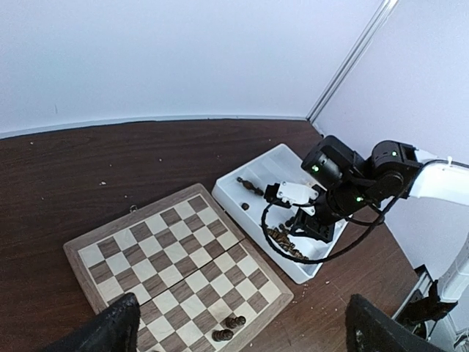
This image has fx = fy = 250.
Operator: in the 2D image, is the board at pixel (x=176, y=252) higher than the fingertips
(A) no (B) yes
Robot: (B)
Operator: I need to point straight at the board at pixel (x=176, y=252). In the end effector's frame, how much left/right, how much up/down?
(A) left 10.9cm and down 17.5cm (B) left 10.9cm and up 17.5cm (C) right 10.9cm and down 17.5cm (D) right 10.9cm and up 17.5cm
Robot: (A)
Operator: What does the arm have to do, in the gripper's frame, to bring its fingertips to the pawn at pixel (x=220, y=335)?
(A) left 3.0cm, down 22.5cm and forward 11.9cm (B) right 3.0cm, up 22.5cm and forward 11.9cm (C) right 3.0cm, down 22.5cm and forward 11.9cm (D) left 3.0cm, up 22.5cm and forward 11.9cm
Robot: (A)
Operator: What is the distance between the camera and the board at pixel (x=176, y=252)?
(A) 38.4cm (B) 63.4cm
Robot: (A)
